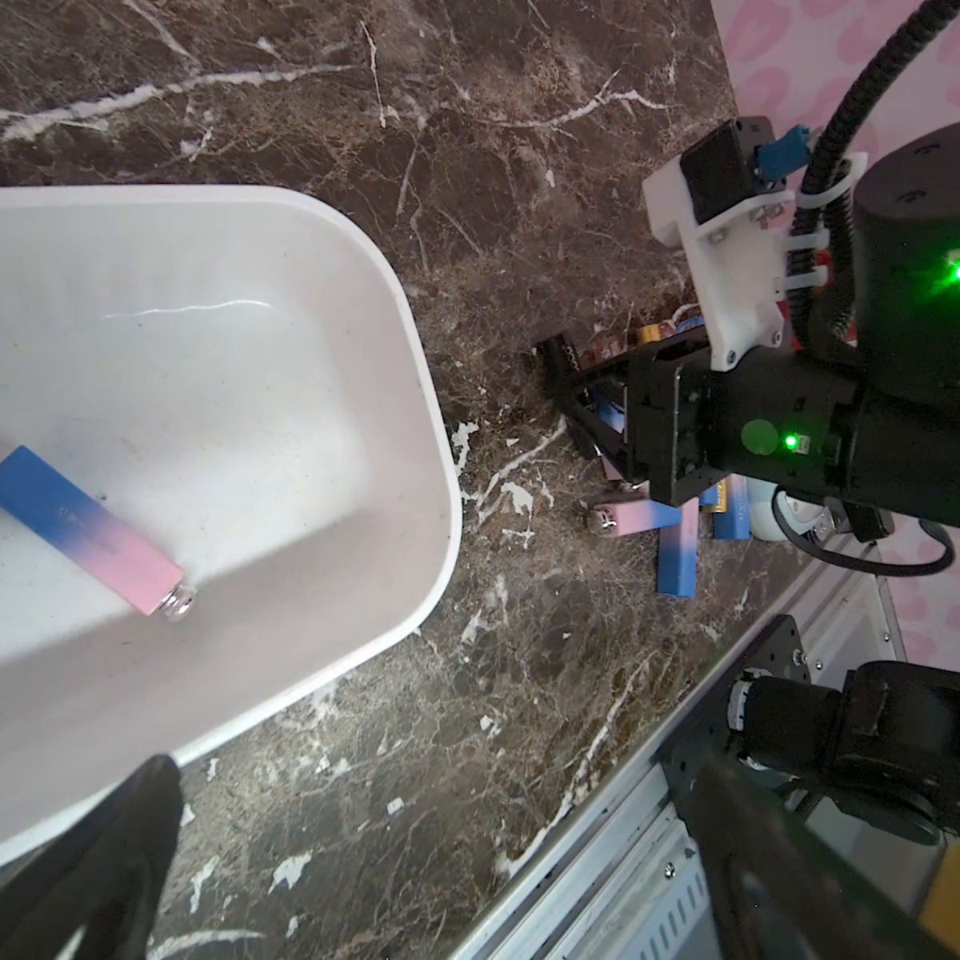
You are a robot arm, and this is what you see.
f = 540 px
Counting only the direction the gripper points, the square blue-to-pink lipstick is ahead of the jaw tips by 10.2 centimeters.
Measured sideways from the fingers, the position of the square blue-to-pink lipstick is 12.6 centimeters to the left.
